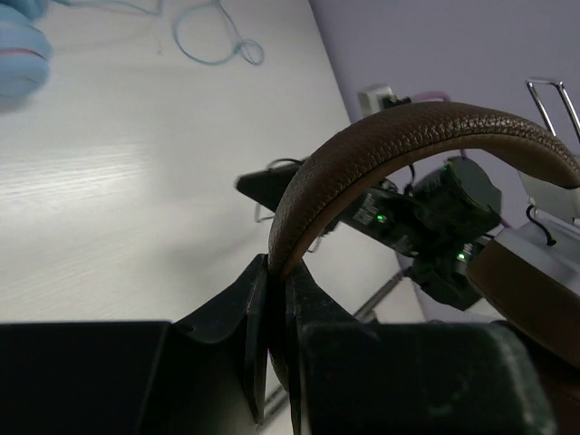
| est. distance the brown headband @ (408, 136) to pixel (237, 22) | 619 millimeters |
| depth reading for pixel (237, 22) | 614 millimeters |
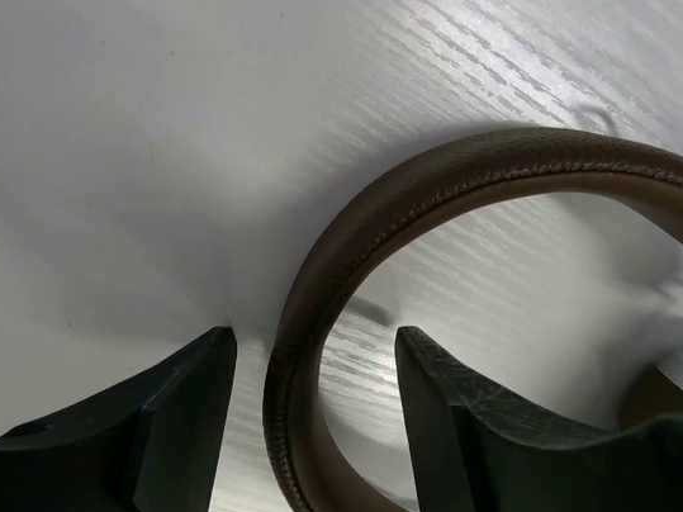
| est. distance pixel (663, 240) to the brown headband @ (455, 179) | 88 millimeters |
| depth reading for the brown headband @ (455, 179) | 109 millimeters |
